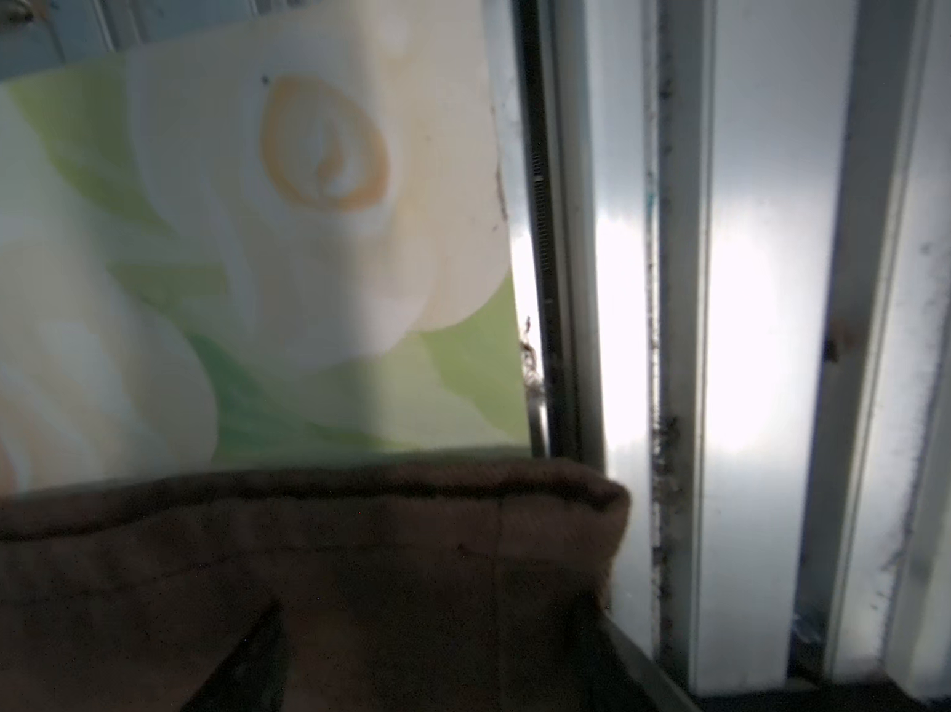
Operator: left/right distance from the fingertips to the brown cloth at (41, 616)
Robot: Left: 0.085 metres
